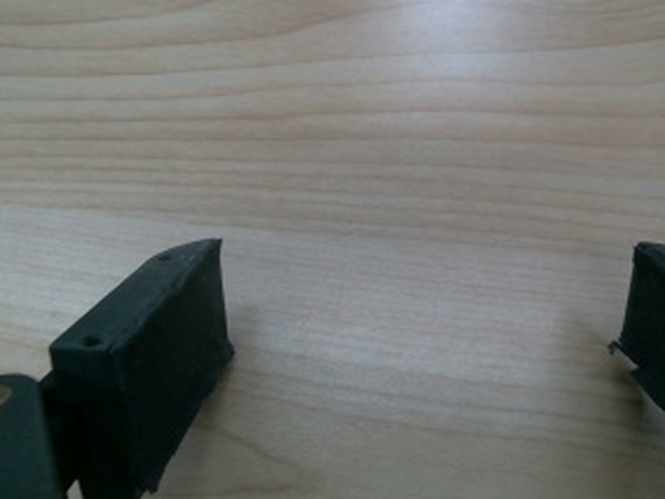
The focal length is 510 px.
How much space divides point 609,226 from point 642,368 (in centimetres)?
4.0

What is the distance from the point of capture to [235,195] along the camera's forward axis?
0.12 meters

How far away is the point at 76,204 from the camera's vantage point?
0.12 meters

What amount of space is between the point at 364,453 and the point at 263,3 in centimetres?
13.0

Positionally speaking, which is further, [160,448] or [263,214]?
[263,214]

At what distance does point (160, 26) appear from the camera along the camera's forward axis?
152 mm

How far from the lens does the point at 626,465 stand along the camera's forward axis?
0.297 feet

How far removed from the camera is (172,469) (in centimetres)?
9.7

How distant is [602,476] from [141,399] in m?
0.08

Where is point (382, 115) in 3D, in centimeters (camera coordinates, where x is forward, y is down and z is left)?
(13.2, -3.5, -1.3)

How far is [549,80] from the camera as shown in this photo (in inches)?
5.33

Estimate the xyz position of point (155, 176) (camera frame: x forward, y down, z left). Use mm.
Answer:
(126, -18, 42)

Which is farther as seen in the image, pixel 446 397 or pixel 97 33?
pixel 97 33

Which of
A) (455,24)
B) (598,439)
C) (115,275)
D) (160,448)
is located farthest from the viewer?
(455,24)

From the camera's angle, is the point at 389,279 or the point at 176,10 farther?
the point at 176,10

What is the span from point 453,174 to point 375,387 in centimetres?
5.5

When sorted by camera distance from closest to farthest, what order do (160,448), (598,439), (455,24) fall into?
(160,448)
(598,439)
(455,24)

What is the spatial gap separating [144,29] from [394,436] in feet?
0.43

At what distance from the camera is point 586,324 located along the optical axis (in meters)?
0.10

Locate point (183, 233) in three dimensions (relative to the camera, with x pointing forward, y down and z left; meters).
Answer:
(0.119, -0.004, 0.033)

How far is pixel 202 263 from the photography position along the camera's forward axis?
3.17 inches

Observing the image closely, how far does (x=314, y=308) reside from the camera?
0.357ft

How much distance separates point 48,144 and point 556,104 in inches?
5.17
